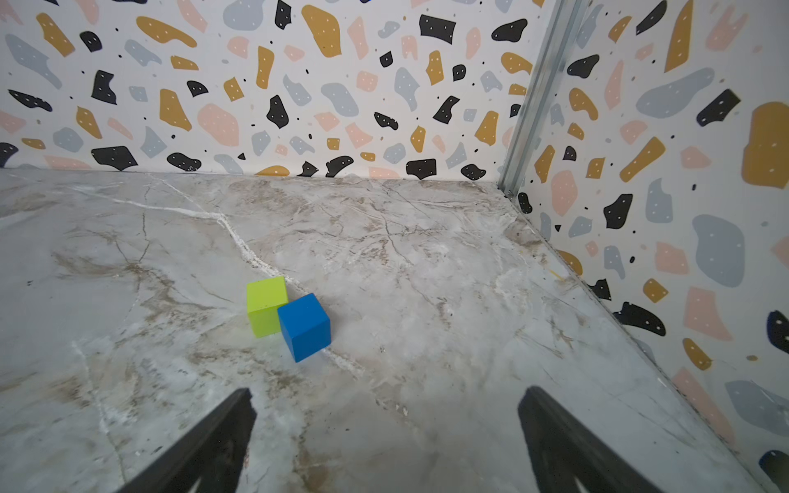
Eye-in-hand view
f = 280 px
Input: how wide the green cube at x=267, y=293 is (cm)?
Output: 2.8cm
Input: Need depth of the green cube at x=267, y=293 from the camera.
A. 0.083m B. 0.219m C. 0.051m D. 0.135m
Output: B
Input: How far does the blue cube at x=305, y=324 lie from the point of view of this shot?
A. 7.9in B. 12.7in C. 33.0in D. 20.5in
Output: A
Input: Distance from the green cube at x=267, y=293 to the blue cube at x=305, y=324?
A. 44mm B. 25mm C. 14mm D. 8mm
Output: A
